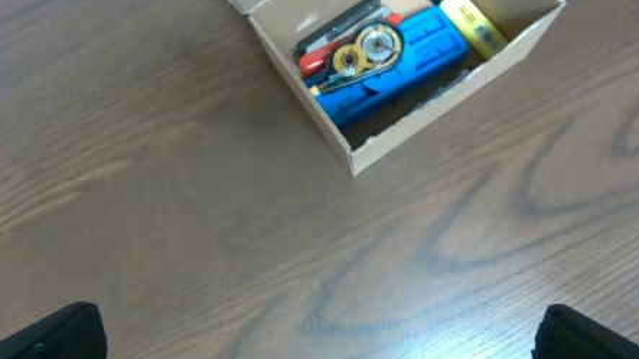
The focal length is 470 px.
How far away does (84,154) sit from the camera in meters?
0.46

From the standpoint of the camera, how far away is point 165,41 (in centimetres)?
47.1

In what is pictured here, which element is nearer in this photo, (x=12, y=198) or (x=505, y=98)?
(x=505, y=98)

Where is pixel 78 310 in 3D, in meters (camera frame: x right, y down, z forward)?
(-0.045, 0.025, 0.088)

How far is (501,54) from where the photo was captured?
0.32 metres

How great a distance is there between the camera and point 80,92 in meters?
0.47

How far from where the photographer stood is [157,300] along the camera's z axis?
1.406 ft

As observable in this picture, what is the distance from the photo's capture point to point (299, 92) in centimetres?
39.2

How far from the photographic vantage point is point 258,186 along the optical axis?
43.5 centimetres

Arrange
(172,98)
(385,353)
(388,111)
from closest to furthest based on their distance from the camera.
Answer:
(385,353)
(388,111)
(172,98)

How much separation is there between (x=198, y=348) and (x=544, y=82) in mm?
391

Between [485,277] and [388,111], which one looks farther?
[388,111]

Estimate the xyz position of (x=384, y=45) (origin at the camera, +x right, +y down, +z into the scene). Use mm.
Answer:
(56, -116, 401)

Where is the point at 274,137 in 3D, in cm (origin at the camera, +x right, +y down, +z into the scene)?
(-4.2, -4.0, 44.1)

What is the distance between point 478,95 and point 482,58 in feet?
0.11

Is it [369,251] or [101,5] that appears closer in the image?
[369,251]

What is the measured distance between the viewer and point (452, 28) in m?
0.41

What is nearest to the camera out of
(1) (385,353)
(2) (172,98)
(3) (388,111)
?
(1) (385,353)

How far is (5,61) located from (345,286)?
0.43 metres

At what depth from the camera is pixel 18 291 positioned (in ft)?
1.46

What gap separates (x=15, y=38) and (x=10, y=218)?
19.5cm

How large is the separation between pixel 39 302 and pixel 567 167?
1.633 ft

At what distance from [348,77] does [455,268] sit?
188 millimetres
